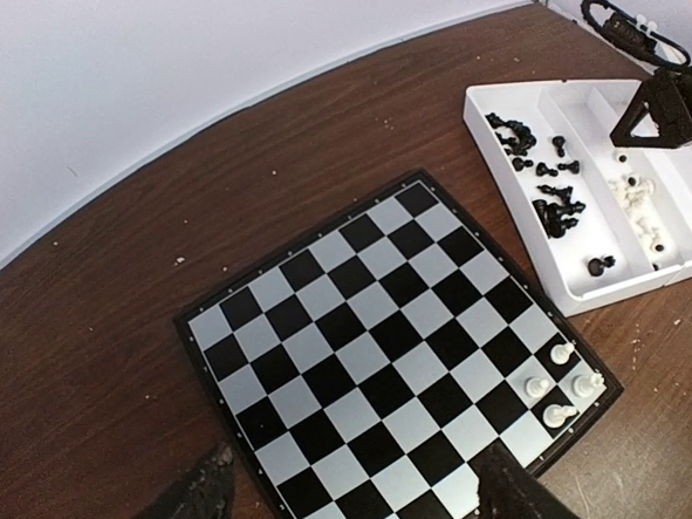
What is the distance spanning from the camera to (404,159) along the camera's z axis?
41.2cm

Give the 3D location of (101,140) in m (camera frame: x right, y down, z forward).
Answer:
(-0.318, -0.155, 0.429)

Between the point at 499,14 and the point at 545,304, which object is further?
the point at 499,14

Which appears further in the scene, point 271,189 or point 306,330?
point 271,189

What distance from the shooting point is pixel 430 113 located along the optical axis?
44.6 cm

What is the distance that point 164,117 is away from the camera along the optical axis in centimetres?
46.2

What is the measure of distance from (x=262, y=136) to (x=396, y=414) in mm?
349

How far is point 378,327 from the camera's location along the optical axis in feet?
1.015

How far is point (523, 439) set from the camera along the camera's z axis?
25.2 centimetres

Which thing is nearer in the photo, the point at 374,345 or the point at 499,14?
the point at 374,345

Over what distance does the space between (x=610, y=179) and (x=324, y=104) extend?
35.7 cm

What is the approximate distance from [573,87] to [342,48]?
0.328 m

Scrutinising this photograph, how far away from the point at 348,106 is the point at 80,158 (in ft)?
1.181

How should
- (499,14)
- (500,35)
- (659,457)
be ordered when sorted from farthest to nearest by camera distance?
(499,14) > (500,35) > (659,457)

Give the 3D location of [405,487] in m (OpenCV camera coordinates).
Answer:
(0.042, 0.163, 0.247)

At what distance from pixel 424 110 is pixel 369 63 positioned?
5.12 inches

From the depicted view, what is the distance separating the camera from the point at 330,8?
0.467m

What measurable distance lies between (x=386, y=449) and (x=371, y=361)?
0.226ft

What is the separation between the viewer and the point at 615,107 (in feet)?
1.390

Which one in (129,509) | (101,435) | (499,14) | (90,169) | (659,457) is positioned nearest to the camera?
(659,457)

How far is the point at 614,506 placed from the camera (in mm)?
224

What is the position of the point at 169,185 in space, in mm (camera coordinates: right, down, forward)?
(-213, -89, 438)

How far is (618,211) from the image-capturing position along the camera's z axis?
32.2 centimetres
